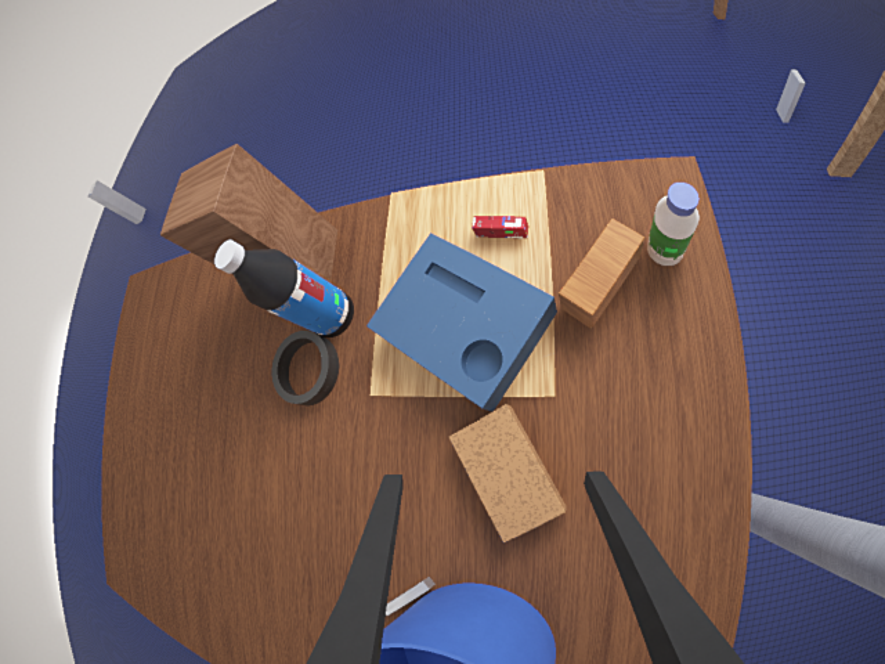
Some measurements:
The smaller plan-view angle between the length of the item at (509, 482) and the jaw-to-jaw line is 62°.
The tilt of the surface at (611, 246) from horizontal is 0°.
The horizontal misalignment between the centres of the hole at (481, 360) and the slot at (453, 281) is 9 cm.
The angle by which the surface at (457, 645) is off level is 90°.
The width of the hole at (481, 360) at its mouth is 4 cm.
